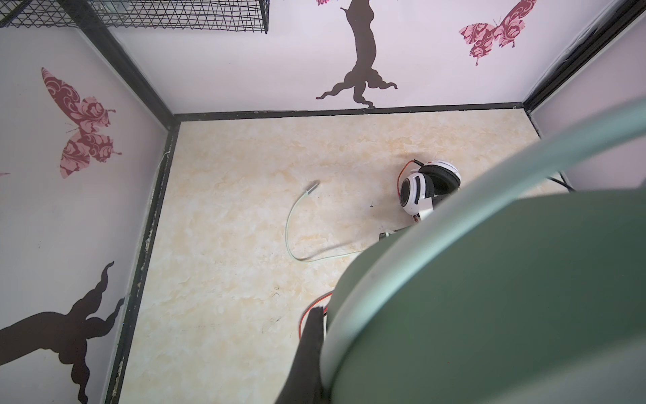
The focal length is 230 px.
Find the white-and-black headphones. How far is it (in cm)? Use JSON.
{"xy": [436, 180], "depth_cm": 55.2}
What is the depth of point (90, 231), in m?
0.454
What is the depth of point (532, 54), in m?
0.657
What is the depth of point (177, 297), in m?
0.488
